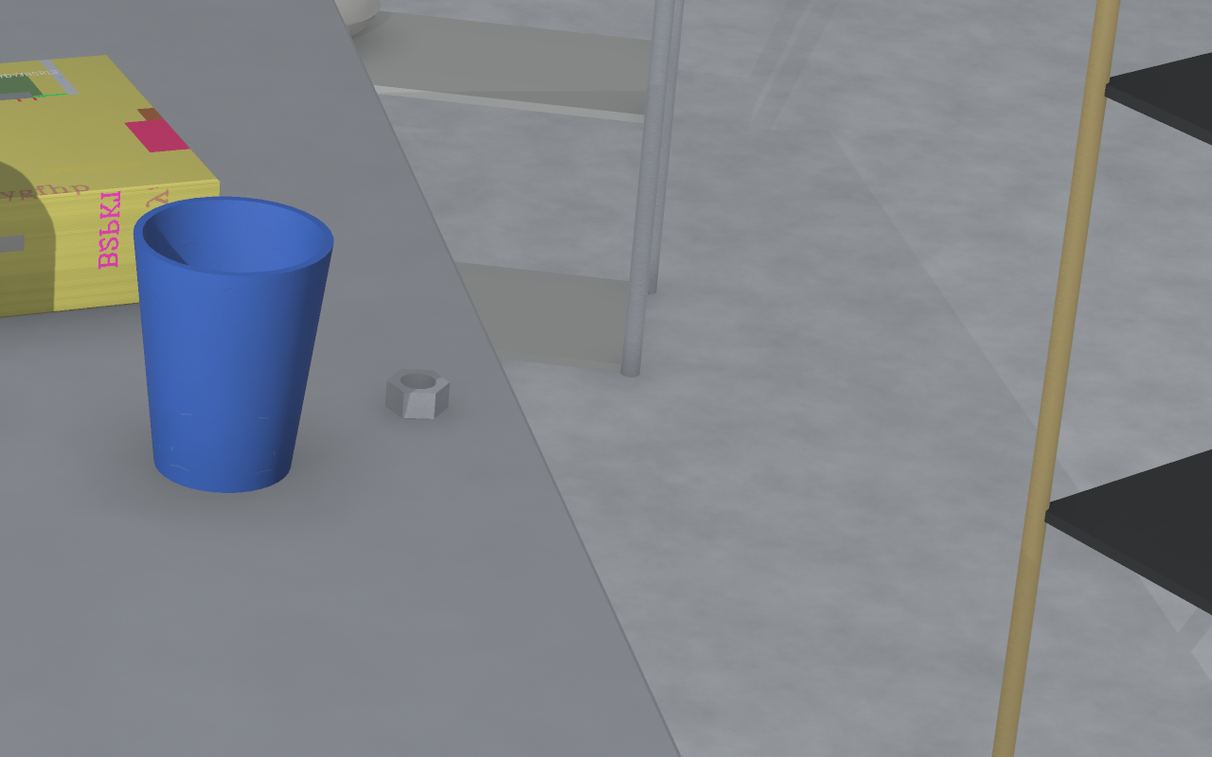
1. Is it the cup at pixel column 228, row 335 or the point at column 14, row 26 that's farther from the camera?
That's the point at column 14, row 26.
2. Is it the point at column 881, row 289 or the point at column 183, row 390 that's farther from the camera?
That's the point at column 881, row 289.
3. Is it the point at column 289, row 362 or the point at column 912, row 618 that's farther from the camera?
That's the point at column 912, row 618.
4. Is it the point at column 251, row 230 or the point at column 1156, row 358 that's farther from the camera?
That's the point at column 1156, row 358.
5. How far does the cup at pixel column 228, row 335 sit from the point at column 251, row 230, in cm?
It comes to 6 centimeters.
6. Work out how far the point at column 912, row 618 is from the point at column 289, row 362. Measure in cm.
I get 165 centimeters.
7. Estimate the distance that separates the point at column 1156, row 358 and the point at column 881, row 289. Measure in cm.
Around 24 centimeters.
